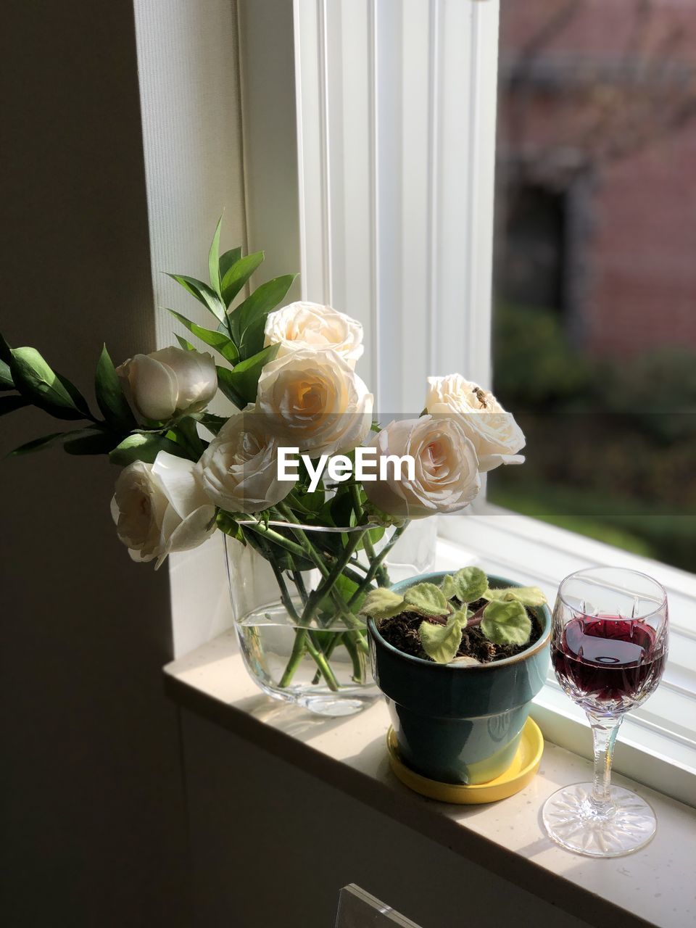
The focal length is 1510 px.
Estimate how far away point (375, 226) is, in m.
1.050
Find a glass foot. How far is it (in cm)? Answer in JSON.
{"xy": [597, 825], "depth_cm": 92.3}
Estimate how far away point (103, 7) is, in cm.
95.6
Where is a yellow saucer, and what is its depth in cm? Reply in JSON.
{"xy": [476, 791], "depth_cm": 93.9}
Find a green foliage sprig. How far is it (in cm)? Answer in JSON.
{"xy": [457, 612], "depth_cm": 89.3}
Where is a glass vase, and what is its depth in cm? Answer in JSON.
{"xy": [312, 619], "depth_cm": 97.2}
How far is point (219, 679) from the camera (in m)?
1.088
